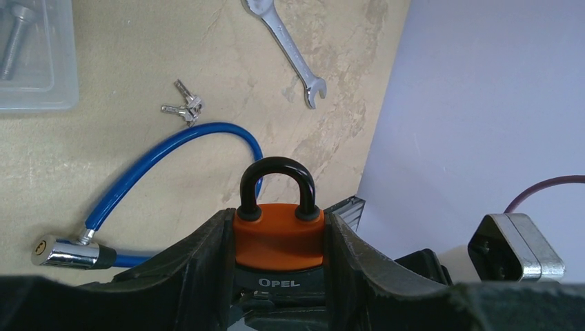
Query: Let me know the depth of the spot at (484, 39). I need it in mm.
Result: 605mm
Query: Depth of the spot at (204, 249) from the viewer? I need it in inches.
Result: 3.6in
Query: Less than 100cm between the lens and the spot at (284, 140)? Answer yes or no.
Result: yes
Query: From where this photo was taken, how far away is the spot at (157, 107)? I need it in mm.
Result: 280mm
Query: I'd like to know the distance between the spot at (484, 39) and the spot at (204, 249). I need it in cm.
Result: 72.1cm
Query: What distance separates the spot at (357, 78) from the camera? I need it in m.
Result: 0.565m
